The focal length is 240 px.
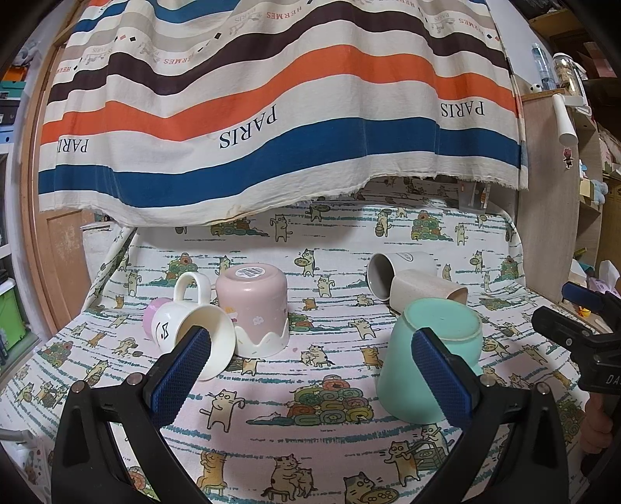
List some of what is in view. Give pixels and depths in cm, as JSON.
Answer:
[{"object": "small lilac cup", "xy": [151, 313], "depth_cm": 22.9}, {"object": "cat-print cloth", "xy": [311, 392], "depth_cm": 20.4}, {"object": "striped curtain", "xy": [272, 116], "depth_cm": 32.2}, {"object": "pink cup", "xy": [256, 306], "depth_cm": 23.5}, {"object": "white mug", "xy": [221, 336], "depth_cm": 24.3}]

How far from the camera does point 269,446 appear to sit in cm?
14.2

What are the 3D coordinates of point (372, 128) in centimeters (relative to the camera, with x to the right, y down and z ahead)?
(11.0, -22.7, 36.0)

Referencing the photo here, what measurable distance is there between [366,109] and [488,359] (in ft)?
1.362

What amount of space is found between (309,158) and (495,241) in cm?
49.5

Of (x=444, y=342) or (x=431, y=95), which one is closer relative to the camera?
(x=444, y=342)

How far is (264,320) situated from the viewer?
242 millimetres

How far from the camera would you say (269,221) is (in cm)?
43.2

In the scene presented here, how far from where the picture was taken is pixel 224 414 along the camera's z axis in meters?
0.170

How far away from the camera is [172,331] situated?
18.2 cm

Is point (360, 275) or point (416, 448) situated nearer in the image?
point (416, 448)

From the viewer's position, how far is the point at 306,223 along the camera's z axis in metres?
0.433

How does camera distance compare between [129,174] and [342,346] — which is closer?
[342,346]

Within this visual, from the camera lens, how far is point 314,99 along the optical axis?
291 millimetres

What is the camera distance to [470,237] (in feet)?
1.486

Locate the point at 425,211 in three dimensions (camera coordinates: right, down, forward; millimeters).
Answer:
(238, -99, 443)

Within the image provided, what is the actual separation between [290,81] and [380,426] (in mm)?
452

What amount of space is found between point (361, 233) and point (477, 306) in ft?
0.868
